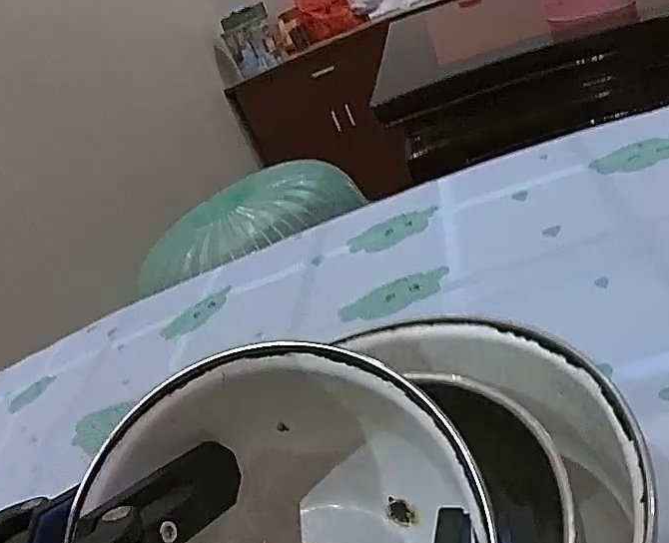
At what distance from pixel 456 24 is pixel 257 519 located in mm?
1022

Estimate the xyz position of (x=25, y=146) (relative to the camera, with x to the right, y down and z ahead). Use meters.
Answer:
(-0.719, -0.304, 1.265)

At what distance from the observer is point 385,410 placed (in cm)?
14.3

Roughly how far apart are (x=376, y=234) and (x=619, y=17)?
1.553 feet

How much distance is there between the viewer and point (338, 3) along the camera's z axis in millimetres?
2530

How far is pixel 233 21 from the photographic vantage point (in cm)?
254.1

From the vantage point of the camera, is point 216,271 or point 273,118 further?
point 273,118

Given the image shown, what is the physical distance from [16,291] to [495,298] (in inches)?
42.78

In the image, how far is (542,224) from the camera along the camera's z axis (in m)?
0.345

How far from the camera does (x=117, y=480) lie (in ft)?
0.476

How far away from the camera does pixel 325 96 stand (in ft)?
8.299

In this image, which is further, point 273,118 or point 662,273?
point 273,118

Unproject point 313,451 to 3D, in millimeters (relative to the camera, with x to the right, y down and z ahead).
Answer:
(-7, 48, 162)

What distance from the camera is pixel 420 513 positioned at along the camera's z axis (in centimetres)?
14.8

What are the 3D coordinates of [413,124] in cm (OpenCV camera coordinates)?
(8.6, -17.1, 69.5)

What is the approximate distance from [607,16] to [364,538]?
2.414 ft

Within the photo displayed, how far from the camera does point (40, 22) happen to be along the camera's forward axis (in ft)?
4.662

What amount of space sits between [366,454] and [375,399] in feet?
0.071

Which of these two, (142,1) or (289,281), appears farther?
(142,1)

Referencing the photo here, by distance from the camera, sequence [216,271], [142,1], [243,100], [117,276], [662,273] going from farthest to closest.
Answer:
[243,100], [142,1], [117,276], [216,271], [662,273]

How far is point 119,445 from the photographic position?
0.148 m

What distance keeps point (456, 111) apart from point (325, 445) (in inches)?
23.06

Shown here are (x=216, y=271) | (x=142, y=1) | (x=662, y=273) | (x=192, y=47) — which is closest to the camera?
(x=662, y=273)
